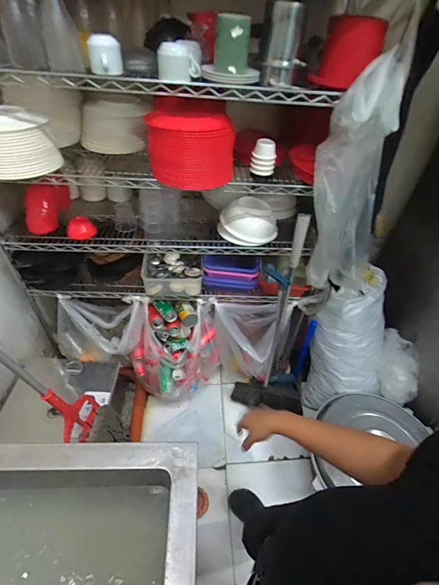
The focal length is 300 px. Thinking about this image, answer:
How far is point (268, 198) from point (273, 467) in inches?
45.25

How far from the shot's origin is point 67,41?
2.337ft

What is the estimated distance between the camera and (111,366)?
4.085 feet

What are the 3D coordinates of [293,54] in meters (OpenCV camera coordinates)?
(0.186, -0.600, 0.765)

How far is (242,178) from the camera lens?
3.203 feet

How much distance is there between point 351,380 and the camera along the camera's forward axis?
4.285ft

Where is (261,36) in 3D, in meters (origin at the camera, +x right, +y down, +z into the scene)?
(0.108, -0.650, 0.773)

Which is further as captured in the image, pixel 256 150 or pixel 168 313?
pixel 168 313

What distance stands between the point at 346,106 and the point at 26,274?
3.891ft

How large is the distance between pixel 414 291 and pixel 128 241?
1.295m

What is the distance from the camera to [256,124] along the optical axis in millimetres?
1203

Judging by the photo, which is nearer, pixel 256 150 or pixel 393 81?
pixel 393 81

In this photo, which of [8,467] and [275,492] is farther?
[275,492]

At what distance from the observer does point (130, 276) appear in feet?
4.136

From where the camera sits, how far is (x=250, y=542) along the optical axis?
923mm

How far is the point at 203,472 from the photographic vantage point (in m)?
1.272

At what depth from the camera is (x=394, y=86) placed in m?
0.702

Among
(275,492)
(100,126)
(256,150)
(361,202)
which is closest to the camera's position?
(361,202)

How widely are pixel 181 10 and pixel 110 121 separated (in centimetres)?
38.4

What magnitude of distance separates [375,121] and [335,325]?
73.6cm

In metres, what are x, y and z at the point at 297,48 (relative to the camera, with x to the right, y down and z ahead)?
(0.198, -0.617, 0.768)

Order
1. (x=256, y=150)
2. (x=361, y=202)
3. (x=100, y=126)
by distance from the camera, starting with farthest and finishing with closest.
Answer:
(x=100, y=126), (x=256, y=150), (x=361, y=202)

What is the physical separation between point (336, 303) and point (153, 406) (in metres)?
0.961
